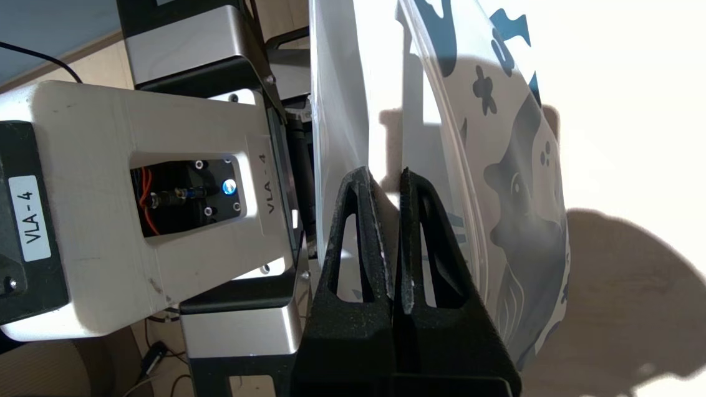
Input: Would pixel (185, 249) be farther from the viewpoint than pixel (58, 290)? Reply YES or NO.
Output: YES
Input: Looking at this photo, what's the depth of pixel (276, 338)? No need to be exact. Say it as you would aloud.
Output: Forty-two centimetres
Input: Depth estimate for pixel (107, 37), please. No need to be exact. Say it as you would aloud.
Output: One hundred twenty-one centimetres
